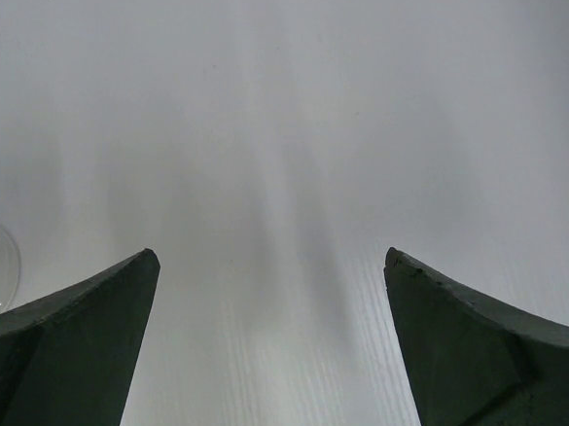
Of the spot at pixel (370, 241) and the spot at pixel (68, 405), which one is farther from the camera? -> the spot at pixel (370, 241)
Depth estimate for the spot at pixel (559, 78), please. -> 0.272 m
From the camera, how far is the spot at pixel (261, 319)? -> 0.260 m
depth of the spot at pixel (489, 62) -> 0.278 m
